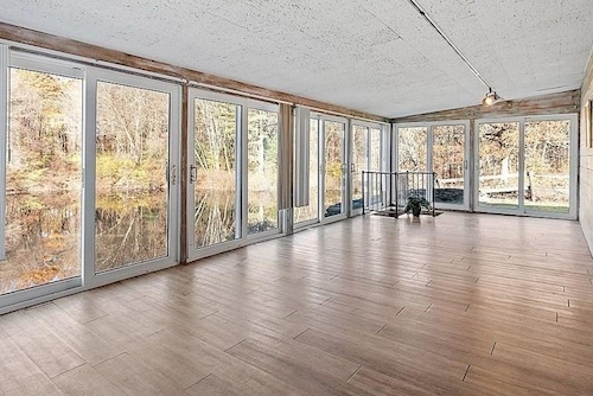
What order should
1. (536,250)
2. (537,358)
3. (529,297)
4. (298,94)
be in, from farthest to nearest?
(298,94), (536,250), (529,297), (537,358)

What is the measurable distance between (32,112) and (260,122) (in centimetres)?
265

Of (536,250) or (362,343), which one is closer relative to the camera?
(362,343)

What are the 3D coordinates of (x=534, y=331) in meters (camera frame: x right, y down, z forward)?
(1.51, 0.84, 2.50)

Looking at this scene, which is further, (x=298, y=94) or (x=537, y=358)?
(x=298, y=94)

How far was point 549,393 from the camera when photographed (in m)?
1.89

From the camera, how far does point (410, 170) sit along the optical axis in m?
8.41

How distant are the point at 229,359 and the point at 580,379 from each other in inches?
71.5

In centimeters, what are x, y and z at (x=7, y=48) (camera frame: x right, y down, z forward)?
(-198, -103, 273)

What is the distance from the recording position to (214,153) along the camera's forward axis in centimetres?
458

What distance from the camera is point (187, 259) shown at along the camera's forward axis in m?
4.28

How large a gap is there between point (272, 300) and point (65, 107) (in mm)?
2286

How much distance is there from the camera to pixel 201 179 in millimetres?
4428

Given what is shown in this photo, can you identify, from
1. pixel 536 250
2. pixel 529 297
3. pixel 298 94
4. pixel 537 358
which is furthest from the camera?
pixel 298 94

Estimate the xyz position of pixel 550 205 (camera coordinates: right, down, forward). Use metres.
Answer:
(4.63, 0.14, 7.02)

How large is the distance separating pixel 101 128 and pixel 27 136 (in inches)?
22.4

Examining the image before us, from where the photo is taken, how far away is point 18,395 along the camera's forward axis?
2.00 metres

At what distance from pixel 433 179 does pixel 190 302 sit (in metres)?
6.30

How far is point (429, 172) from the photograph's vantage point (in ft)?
26.8

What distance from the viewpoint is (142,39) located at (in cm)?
322

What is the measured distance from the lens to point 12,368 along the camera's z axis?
2234 mm

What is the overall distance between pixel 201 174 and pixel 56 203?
1495 mm

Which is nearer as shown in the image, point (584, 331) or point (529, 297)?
point (584, 331)
